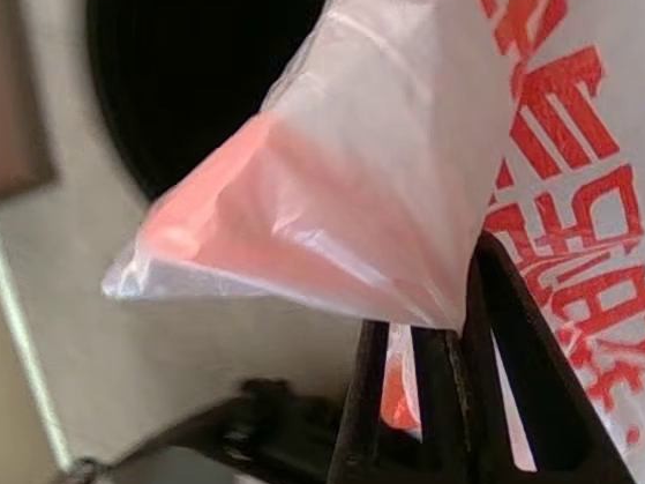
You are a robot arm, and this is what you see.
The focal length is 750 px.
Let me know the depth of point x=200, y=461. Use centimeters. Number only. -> 60.6
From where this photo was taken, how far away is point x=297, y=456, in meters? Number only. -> 0.602
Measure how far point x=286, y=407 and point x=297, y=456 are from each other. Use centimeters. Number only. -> 5.4
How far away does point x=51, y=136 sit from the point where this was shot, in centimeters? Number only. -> 94.1
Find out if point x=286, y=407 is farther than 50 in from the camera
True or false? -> false
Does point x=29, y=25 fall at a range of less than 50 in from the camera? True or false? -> true
